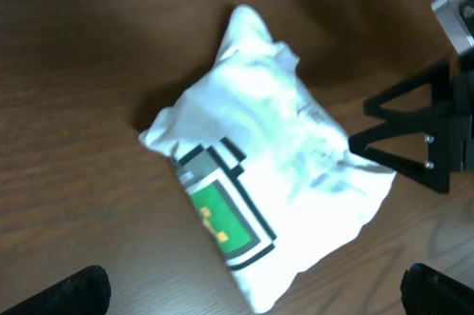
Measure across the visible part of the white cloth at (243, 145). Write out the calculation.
Physical size ≈ 21.0 cm
Opposite edges: (193, 86), (332, 251)
Size in pixels = sqrt((332 - 193)^2 + (251 - 86)^2) = 216 px
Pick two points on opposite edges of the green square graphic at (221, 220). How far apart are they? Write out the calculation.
Physical size ≈ 6.0 cm
Opposite edges: (203, 187), (238, 250)
Size in pixels = sqrt((238 - 203)^2 + (250 - 187)^2) = 72 px
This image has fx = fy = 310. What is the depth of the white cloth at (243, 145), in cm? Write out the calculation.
Distance = focal length * physical size / size in pixels = 310 * 21.0 / 216 = 30.1 cm
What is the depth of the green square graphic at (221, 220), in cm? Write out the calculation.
Distance = focal length * physical size / size in pixels = 310 * 6.0 / 72 = 25.8 cm
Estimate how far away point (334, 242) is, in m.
0.314
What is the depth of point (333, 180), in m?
0.310
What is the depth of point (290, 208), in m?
0.281
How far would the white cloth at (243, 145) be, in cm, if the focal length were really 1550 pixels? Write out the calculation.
Distance = focal length * physical size / size in pixels = 1550 * 21.0 / 216 = 150.7 cm
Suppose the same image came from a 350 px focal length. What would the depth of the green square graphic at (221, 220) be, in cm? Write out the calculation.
Distance = focal length * physical size / size in pixels = 350 * 6.0 / 72 = 29.2 cm
